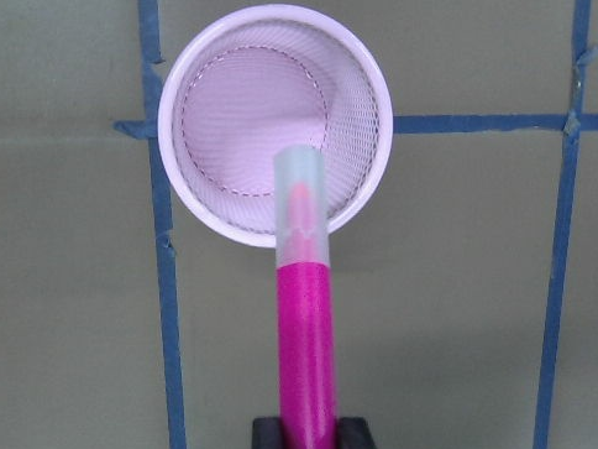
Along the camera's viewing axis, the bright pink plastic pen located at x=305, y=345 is 15.1 cm out.
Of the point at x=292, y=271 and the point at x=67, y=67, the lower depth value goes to the point at x=292, y=271.
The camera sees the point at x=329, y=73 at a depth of 26.6 cm.
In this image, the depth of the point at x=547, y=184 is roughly 35.0 cm.
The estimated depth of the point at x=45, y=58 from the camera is 29.0 cm.
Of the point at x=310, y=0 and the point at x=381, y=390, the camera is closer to the point at x=310, y=0.
